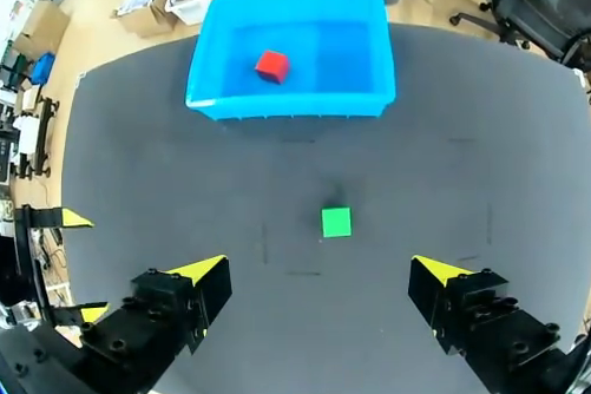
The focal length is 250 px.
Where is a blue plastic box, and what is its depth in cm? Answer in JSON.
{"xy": [329, 27], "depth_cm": 30.8}
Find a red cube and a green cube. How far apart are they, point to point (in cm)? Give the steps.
Red cube: pixel (271, 67), depth ≈ 27.3 cm
Green cube: pixel (335, 218), depth ≈ 25.8 cm
Offset across the image ≈ 18.8 cm
Depth offset = 27.3 - 25.8 = 1.5 cm
Straight-line distance = √(offset across the image² + depth offset²) = √(18.8² + 1.5²) = 18.9 cm
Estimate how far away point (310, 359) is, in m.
0.268
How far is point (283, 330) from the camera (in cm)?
27.3
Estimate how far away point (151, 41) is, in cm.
107.0
